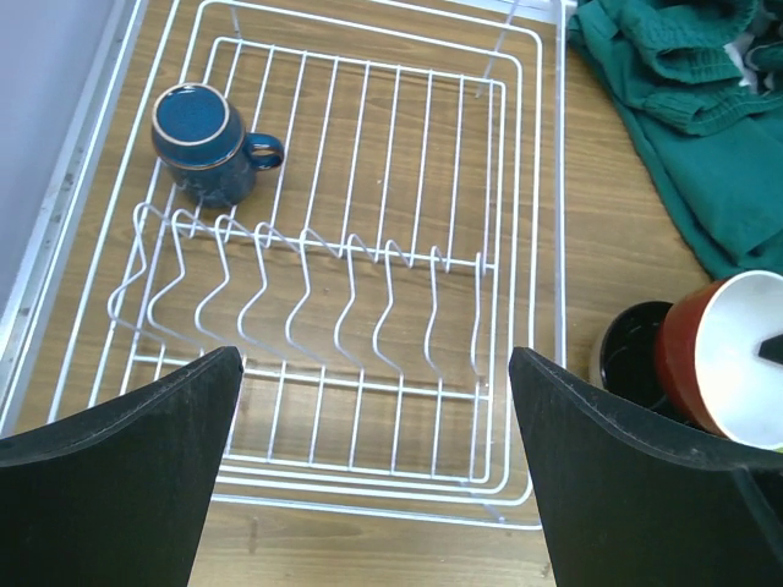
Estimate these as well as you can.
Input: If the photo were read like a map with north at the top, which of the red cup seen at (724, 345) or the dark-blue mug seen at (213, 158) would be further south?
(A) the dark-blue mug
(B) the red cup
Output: (B)
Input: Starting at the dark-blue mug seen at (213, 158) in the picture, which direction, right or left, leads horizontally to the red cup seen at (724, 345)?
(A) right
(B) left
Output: (A)
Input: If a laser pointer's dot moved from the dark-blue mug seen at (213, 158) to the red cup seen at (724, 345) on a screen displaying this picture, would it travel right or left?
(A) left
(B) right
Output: (B)
